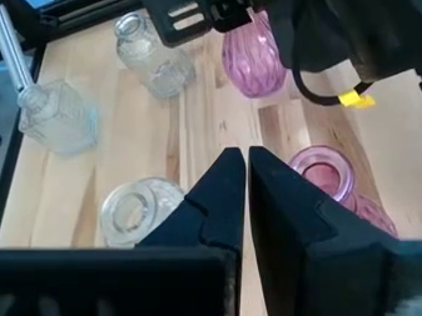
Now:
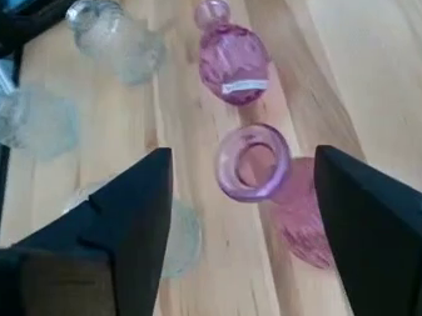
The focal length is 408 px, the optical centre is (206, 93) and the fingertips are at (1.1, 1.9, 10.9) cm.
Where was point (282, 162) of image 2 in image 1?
[347, 183]
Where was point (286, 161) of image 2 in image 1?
[350, 183]
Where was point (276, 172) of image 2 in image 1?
[341, 189]
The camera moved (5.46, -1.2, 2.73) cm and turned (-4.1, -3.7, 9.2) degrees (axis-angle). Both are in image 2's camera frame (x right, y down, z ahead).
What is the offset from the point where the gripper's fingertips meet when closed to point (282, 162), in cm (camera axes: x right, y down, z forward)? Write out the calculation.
Same point in image 1: (347, 183)
Lens distortion: small
With the camera's turn undone = (347, 183) rotated by (4.1, 3.7, -9.2) degrees = (386, 129)
Parallax in x = 386 - 282 = 104 px
Pixels from centre = 386 - 206 = 180 px
Depth = (focal length * move right - pixels from centre * move ahead) / parallax = (408 * 5.46 - 180 * 2.73) / 104 = (2227.68 - 491.4) / 104 = 1736.28 / 104 = 16.7 cm
Right of the camera = (x - centre x) * depth / focal length = (282 - 206) * 16.7 / 408 = 3.1 cm
Down from the camera = (y - centre y) * depth / focal length = (162 - 93) * 16.7 / 408 = 2.8 cm
From the fingertips = (right, down, depth) - fingertips = (3.1, 2.8, 16.7) - (1.1, 1.9, 10.9) = (2.0, 0.9, 5.8) cm
Between the fingers? no
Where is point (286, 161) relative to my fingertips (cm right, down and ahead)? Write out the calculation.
Same point in image 1: (350, 183)
Lens distortion: small
With the camera's turn undone = (350, 183) rotated by (4.1, 3.7, -9.2) degrees = (389, 128)
Parallax in x = 389 - 286 = 103 px
Pixels from centre = 389 - 206 = 183 px
Depth = (focal length * move right - pixels from centre * move ahead) / parallax = (408 * 5.46 - 183 * 2.73) / 103 = (2227.68 - 499.59) / 103 = 1728.09 / 103 = 16.8 cm
Right of the camera = (x - centre x) * depth / focal length = (286 - 206) * 16.8 / 408 = 3.3 cm
Down from the camera = (y - centre y) * depth / focal length = (161 - 93) * 16.8 / 408 = 2.8 cm
From the fingertips = (right, down, depth) - fingertips = (3.3, 2.8, 16.8) - (1.1, 1.9, 10.9) = (2.2, 0.9, 5.9) cm
Between the fingers? no
